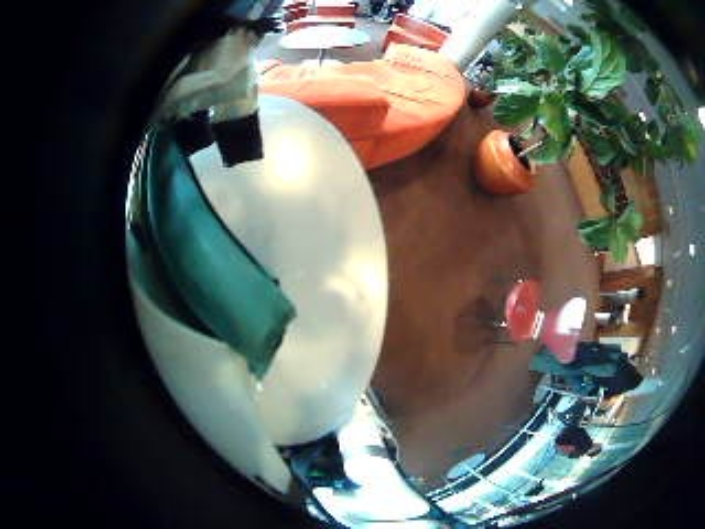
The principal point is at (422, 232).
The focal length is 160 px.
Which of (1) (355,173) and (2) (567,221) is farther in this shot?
(2) (567,221)

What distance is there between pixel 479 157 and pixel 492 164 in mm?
176

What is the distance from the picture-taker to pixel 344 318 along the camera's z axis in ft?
0.845

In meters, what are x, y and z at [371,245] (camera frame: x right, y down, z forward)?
(-0.101, 0.025, 0.311)

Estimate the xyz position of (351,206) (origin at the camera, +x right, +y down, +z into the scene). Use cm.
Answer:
(-14.2, -5.3, 30.9)

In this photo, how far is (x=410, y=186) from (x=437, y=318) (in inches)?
40.70

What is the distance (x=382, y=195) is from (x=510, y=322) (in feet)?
4.029

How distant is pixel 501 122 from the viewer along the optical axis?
0.650 m

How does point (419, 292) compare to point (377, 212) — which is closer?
point (377, 212)

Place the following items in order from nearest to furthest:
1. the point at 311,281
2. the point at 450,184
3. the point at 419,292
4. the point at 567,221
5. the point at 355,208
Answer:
the point at 311,281 < the point at 355,208 < the point at 419,292 < the point at 450,184 < the point at 567,221

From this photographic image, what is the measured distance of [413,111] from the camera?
0.961m

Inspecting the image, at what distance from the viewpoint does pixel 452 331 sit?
1153 mm

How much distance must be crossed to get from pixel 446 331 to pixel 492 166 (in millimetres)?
1397

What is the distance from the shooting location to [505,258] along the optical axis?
1607mm

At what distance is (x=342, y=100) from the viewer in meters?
0.494

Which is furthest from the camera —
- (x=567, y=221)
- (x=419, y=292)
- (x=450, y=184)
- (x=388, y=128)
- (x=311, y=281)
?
(x=567, y=221)

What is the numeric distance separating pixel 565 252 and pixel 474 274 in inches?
96.22

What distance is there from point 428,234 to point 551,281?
2153 mm

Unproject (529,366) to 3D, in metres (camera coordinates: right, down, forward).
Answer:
(1.334, 1.676, 1.452)

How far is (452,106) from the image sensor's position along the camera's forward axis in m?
1.200

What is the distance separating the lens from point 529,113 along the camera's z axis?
510 mm

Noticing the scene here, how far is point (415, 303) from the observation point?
42.68 inches

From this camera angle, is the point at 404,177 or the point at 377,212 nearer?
the point at 377,212
